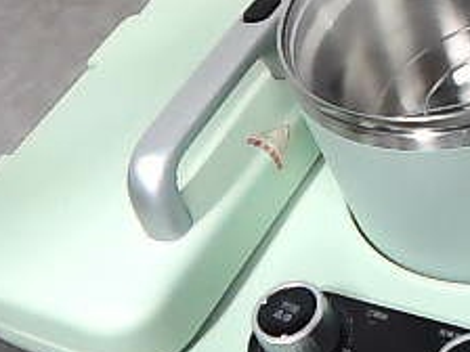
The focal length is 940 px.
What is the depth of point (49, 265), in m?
0.451
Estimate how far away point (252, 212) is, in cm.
43.9
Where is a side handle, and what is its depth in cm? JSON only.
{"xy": [156, 193], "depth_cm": 41.4}
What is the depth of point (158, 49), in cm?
54.8
